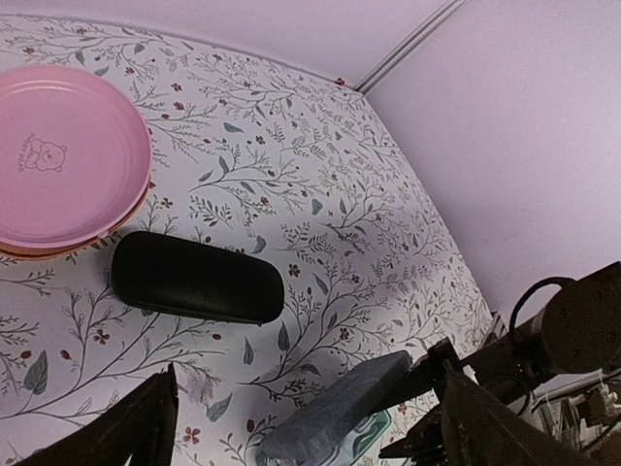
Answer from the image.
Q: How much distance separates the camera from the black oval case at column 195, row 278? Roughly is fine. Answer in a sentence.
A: The distance between the lens and the black oval case at column 195, row 278 is 254 millimeters.
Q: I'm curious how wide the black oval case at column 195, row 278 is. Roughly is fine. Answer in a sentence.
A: The width of the black oval case at column 195, row 278 is 62 millimeters.
